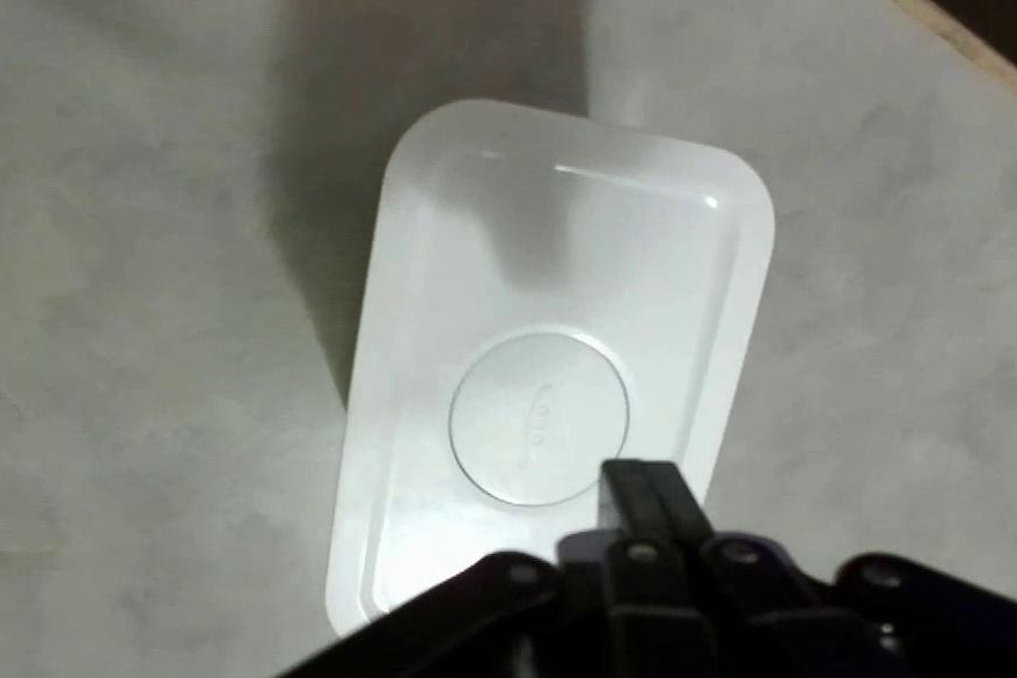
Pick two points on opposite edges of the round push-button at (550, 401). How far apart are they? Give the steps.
Physical span: about 4.9 cm
Edges: (480, 487), (592, 351)
Span in pixels = sqrt((592 - 480)^2 + (487 - 351)^2) = 176 px
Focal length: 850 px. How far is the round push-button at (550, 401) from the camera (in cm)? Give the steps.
Depth = focal length * physical span / span in pixels = 850 * 4.9 / 176 = 23.7 cm
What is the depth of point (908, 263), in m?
0.408
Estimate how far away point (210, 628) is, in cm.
42.4
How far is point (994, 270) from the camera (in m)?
0.415
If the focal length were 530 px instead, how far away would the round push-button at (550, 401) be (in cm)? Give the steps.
Depth = focal length * physical span / span in pixels = 530 * 4.9 / 176 = 14.8 cm
